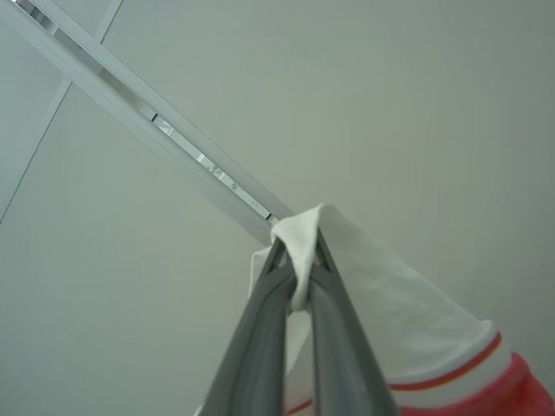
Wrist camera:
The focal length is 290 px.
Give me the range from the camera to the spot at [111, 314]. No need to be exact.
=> 555 mm
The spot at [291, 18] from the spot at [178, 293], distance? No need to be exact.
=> 509 mm
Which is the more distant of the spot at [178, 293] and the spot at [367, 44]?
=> the spot at [178, 293]
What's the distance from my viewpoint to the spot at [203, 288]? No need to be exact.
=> 525 mm
